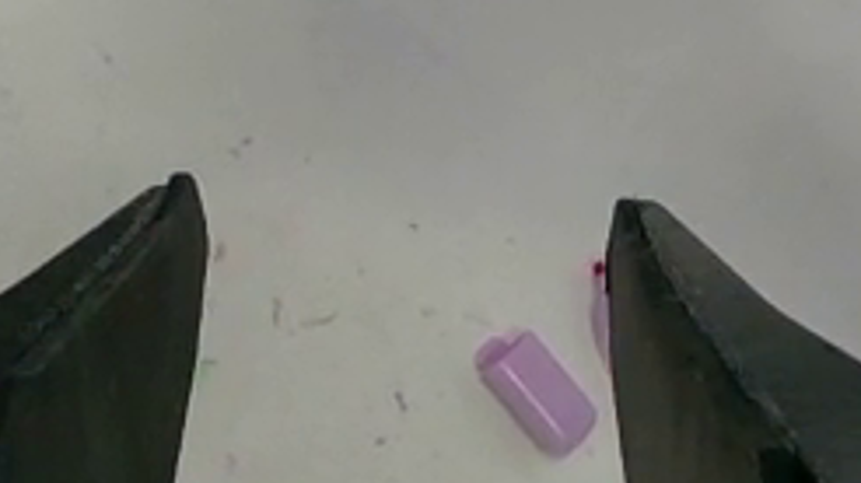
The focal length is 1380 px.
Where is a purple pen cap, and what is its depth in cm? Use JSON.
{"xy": [523, 376], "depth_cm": 47.6}
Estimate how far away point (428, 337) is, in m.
0.481
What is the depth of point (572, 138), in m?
0.546
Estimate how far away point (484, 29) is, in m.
0.547
